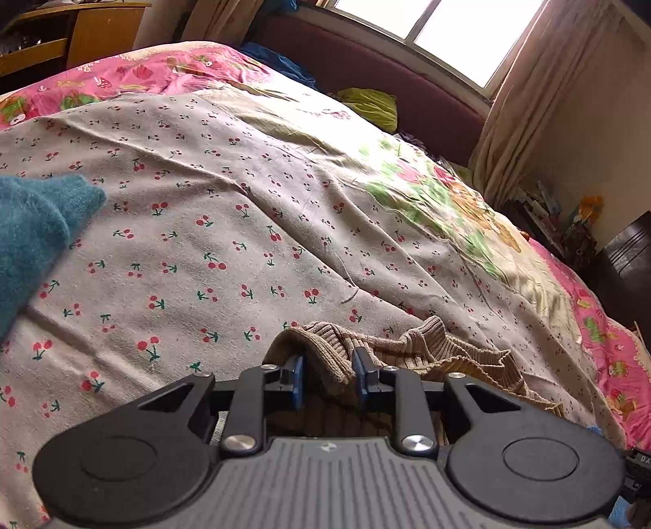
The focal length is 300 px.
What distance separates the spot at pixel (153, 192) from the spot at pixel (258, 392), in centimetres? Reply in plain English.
Best guess: 22.5 centimetres.
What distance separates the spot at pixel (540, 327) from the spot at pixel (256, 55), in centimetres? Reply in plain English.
Best guess: 184.4 centimetres.
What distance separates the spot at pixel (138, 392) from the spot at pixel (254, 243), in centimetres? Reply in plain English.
Best guess: 15.8 centimetres.
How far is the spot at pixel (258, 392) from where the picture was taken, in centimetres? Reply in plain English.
Its depth is about 8.4 centimetres.
